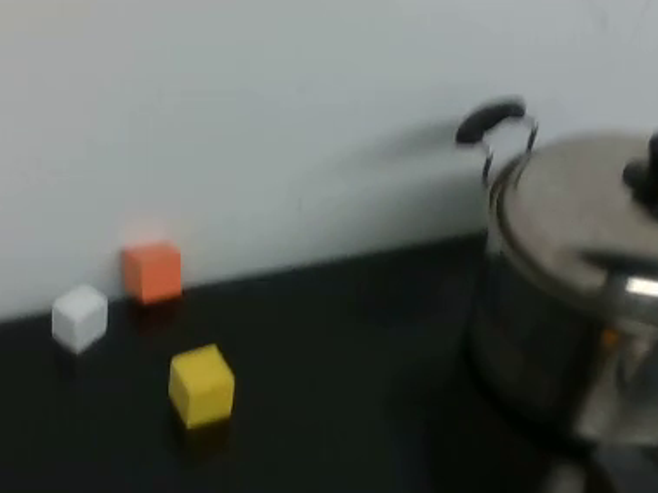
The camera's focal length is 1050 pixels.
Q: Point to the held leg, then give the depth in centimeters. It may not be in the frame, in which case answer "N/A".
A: N/A
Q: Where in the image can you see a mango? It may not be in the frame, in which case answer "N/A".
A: N/A
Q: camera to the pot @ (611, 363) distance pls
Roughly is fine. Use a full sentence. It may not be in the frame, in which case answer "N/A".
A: Seen from the camera, the pot @ (611, 363) lies at a depth of 73 centimeters.
